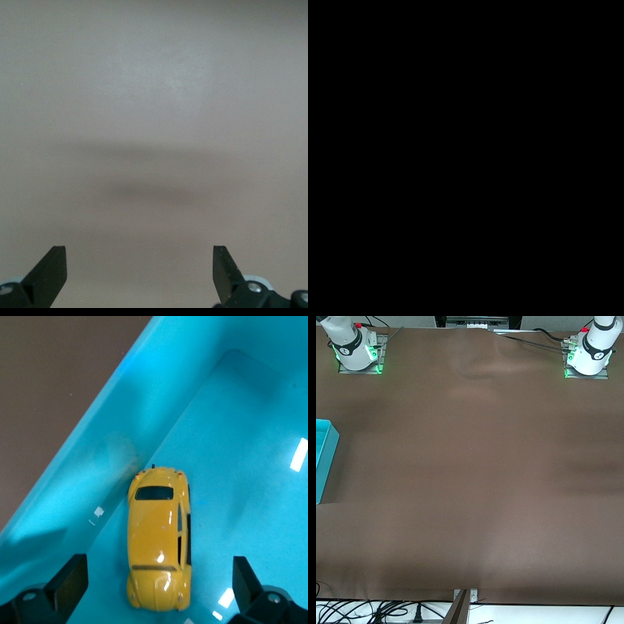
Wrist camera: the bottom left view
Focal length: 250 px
how far is the car at (159,540) off the gripper centerline, left or right? (Unit: mm) Answer: Left: 2 millimetres.
